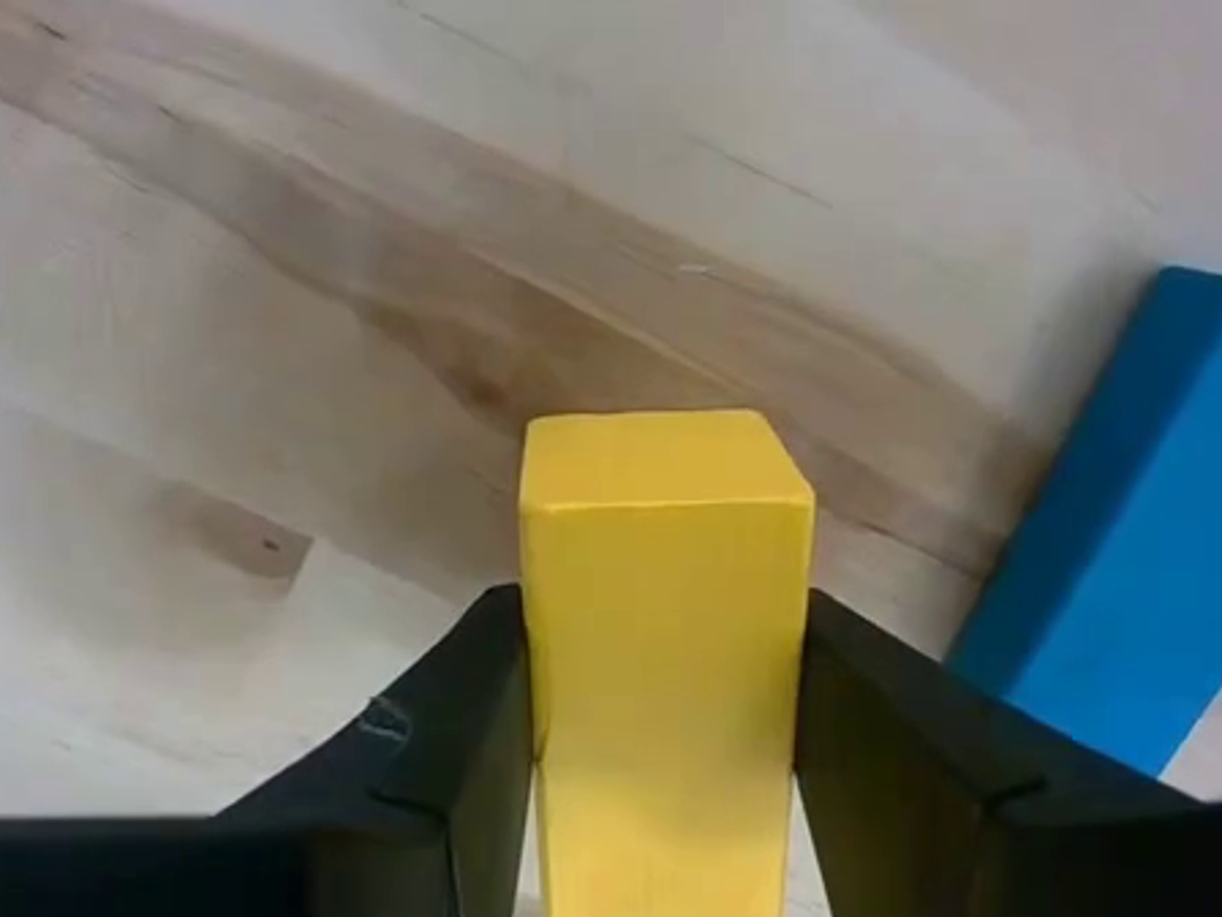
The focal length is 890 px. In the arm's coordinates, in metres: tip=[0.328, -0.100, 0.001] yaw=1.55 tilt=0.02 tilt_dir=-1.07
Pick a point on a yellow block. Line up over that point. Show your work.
Yellow block: pixel (659, 678)
Going straight down, the gripper lands at: (677, 634)
Error right in the image ≈ -0.003 m
Error up in the image ≈ 0.003 m
Image right, in the arm's axes = (cos(yaw), sin(yaw)) = (cos(1.55), sin(1.55)) = (0.021, 1.000)
Image up, in the arm's axes = (-sin(yaw), cos(yaw)) = (-1.000, 0.021)
Move = error right × image right + error up × image up = -0.003 × (0.021, 1.000) + 0.003 × (-1.000, 0.021) = (-0.003, -0.003) m
Goal = tip + move = (0.328, -0.100) + (-0.003, -0.003) = (0.325, -0.103) m
Distance to move = √((-0.003)² + (-0.003)²) = 0.004 m
Already lined up (within 0.02 m)? 0.004 < 0.02, so yes
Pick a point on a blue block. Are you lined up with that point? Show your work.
Blue block: pixel (1196, 545)
Going straight down, the gripper lands at: (677, 634)
Error right in the image ≈ 0.063 m
Error up in the image ≈ 0.011 m
Image right, in the arm's axes = (cos(yaw), sin(yaw)) = (cos(1.55), sin(1.55)) = (0.021, 1.000)
Image up, in the arm's axes = (-sin(yaw), cos(yaw)) = (-1.000, 0.021)
Move = error right × image right + error up × image up = 0.063 × (0.021, 1.000) + 0.011 × (-1.000, 0.021) = (-0.010, 0.063) m
Goal = tip + move = (0.328, -0.100) + (-0.010, 0.063) = (0.318, -0.037) m
Distance to move = √((-0.010)² + 0.063²) = 0.064 m
Lined up (within 0.02 m)? 0.064 ≥ 0.02, so no
